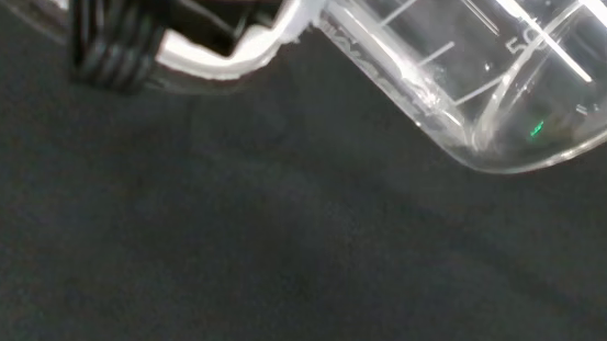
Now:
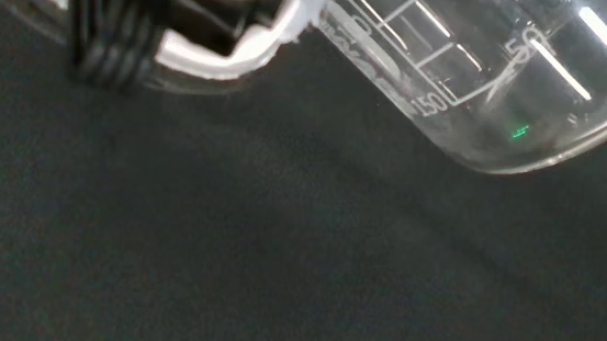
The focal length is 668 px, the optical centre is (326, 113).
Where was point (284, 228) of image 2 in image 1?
[329, 269]
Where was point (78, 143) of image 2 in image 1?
[104, 185]
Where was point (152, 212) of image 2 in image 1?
[184, 256]
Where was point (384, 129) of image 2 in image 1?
[431, 157]
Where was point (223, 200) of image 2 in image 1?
[260, 240]
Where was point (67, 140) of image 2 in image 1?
[93, 183]
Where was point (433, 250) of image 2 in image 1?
[497, 289]
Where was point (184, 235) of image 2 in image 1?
[220, 280]
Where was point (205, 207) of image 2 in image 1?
[241, 249]
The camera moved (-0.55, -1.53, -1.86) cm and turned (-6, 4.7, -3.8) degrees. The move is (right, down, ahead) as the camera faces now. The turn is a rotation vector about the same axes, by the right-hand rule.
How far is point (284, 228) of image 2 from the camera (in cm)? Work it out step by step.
Match in image 1: (329, 269)
Lens distortion: small
With the camera's turn undone = (329, 269) rotated by (6, -4.7, 3.8) degrees = (267, 195)
Shift in y = 195 − 228 = -33 px
Pixels from centre = 195 − 113 = 82 px
Depth = (focal length × move down − pixels from centre × move ahead) / shift = (668 × (-1.53) − 82 × (-1.86)) / (-33) = (-1022.04 − (-152.52)) / (-33) = -869.52 / (-33) = 26.3 cm
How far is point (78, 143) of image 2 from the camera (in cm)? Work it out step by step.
Match in image 1: (104, 185)
Lens distortion: small
With the camera's turn undone = (104, 185) rotated by (6, -4.7, 3.8) degrees = (40, 99)
Shift in y = 99 − 143 = -44 px
Pixels from centre = 99 − 113 = -14 px
Depth = (focal length × move down − pixels from centre × move ahead) / shift = (668 × (-1.53) − (-14) × (-1.86)) / (-44) = (-1022.04 − 26.04) / (-44) = -1048.08 / (-44) = 23.8 cm
